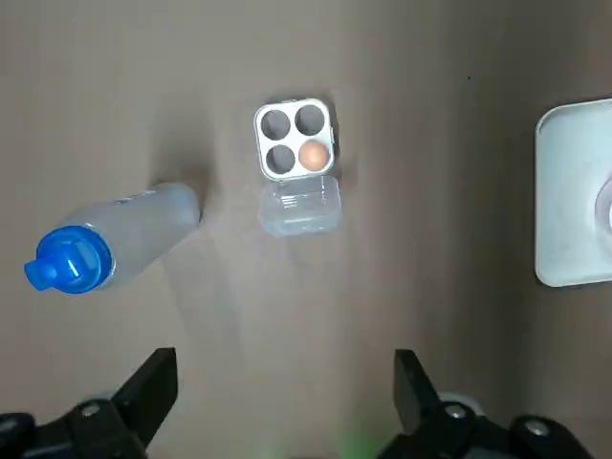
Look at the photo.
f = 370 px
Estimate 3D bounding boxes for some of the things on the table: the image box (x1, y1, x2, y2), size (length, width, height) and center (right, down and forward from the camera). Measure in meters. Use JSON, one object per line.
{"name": "clear plastic bottle", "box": [24, 183, 201, 294], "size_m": [0.074, 0.073, 0.259], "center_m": [-0.195, -0.007, 0.437]}
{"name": "egg carton", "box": [253, 98, 335, 182], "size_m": [0.104, 0.102, 0.035], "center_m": [-0.015, -0.124, 0.520]}

